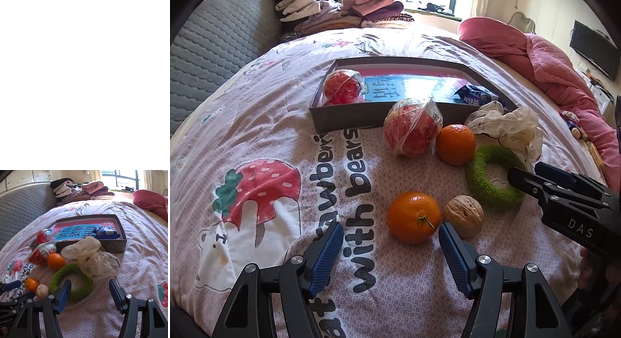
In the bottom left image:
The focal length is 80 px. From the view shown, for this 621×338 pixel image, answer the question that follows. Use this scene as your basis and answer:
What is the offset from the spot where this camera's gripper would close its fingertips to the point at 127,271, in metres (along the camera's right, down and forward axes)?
(0.071, -0.013, 0.010)

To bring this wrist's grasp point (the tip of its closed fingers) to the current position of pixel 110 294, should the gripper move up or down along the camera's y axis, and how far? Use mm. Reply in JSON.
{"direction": "down", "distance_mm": 21}

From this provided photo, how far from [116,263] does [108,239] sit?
9.2cm

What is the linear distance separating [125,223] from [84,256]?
0.299 m

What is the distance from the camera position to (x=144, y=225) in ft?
0.893

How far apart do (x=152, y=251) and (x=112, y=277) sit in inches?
5.70

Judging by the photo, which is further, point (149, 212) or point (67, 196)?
point (67, 196)

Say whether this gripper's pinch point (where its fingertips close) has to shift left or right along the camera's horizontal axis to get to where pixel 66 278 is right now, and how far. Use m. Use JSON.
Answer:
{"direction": "left", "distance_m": 0.046}

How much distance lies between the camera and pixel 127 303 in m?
0.061

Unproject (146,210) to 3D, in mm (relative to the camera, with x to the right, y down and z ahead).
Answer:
(560, -423, 482)

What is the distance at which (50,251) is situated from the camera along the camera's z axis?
168mm

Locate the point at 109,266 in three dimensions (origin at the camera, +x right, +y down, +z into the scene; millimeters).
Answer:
(37, 18, 110)

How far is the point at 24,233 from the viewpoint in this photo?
1.459 ft

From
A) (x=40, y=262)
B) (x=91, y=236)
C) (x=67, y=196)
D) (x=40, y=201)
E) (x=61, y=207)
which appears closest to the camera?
(x=40, y=262)

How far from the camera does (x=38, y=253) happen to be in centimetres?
15.5

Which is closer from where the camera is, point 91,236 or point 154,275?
point 154,275

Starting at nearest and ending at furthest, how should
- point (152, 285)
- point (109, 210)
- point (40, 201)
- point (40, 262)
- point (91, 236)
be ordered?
1. point (152, 285)
2. point (40, 262)
3. point (91, 236)
4. point (109, 210)
5. point (40, 201)

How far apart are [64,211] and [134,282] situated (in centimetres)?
69.8

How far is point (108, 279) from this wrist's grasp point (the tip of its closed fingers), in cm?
3.4

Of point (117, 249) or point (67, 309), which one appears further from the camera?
point (117, 249)

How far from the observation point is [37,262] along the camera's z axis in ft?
0.512

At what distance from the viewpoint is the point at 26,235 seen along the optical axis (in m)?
0.419

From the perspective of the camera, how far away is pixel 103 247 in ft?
0.530

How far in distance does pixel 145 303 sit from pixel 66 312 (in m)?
0.118

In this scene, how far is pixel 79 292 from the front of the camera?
0.112 meters

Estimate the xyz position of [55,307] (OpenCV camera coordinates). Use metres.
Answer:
(-0.029, 0.052, 0.061)

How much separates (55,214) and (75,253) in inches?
24.51
